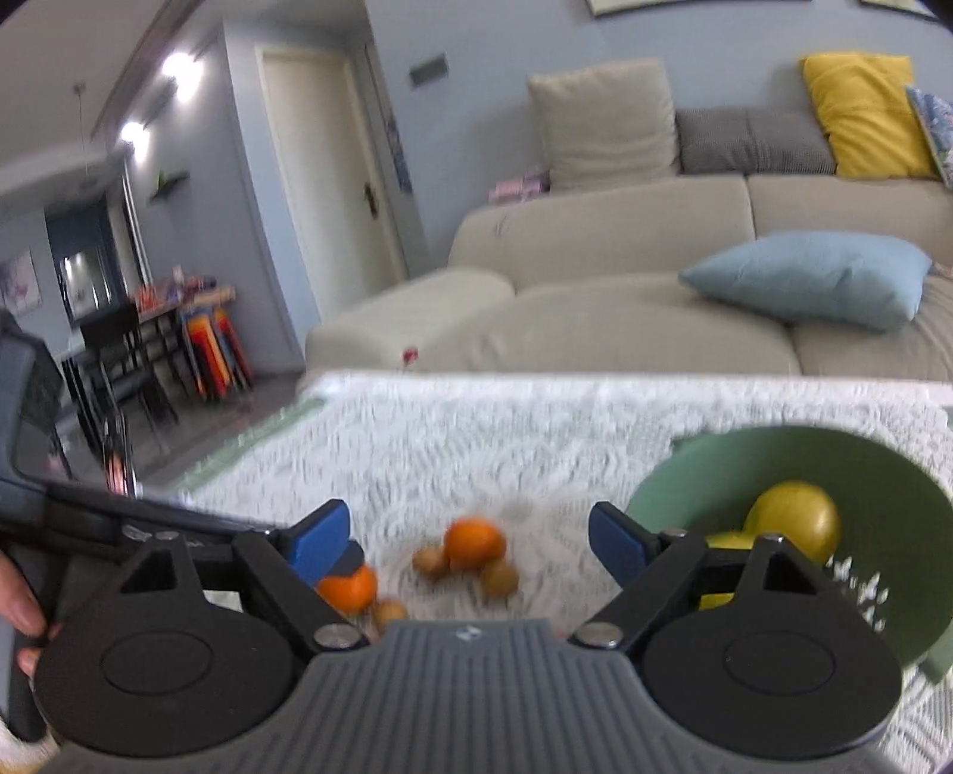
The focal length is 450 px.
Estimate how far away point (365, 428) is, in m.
0.604
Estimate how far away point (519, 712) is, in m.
0.042
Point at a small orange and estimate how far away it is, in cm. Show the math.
Pixel: (475, 541)
Edge pixels: (445, 555), (499, 529)
Size in the image = sqrt((499 - 445)^2 + (555 - 529)^2) = 60 px
Actual size: about 4.3 cm
Depth = focal length * actual size / size in the image = 450 * 4.3 / 60 = 32.2 cm
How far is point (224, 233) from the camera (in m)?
2.337
